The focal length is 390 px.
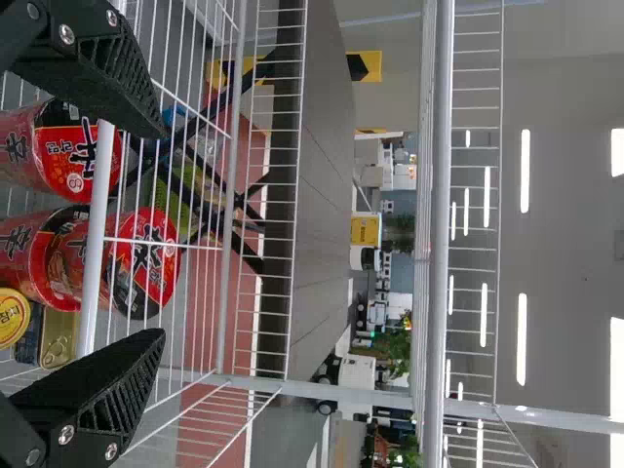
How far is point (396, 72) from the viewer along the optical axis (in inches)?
63.62

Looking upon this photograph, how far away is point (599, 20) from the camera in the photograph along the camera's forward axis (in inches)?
55.67

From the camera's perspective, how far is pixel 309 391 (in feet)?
1.701

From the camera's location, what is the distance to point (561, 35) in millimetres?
1440

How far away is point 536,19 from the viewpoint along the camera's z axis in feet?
4.754

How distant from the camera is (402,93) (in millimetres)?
1792

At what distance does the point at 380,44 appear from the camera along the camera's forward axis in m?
1.593

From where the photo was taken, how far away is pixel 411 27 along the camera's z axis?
1555 mm
